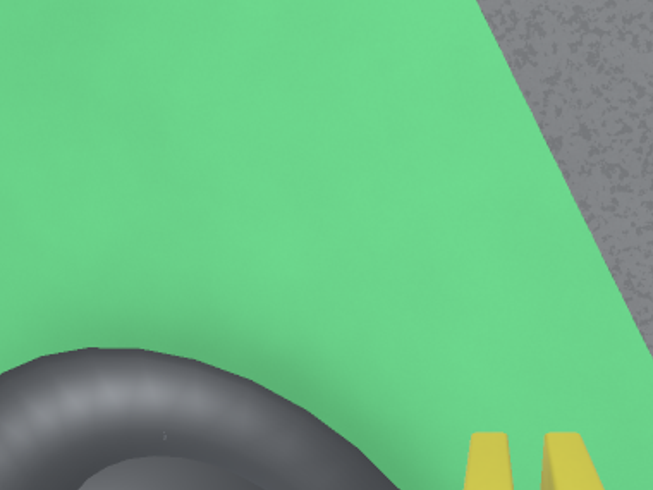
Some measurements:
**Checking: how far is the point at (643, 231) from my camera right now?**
17.1 centimetres

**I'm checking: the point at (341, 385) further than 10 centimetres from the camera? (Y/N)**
Y

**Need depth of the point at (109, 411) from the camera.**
23.5 centimetres

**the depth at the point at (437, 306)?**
19.7 centimetres

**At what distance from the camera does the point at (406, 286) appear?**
19.8 centimetres

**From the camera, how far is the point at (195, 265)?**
22.1 centimetres

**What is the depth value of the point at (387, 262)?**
19.8 centimetres

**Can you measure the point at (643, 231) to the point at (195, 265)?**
11.8 centimetres

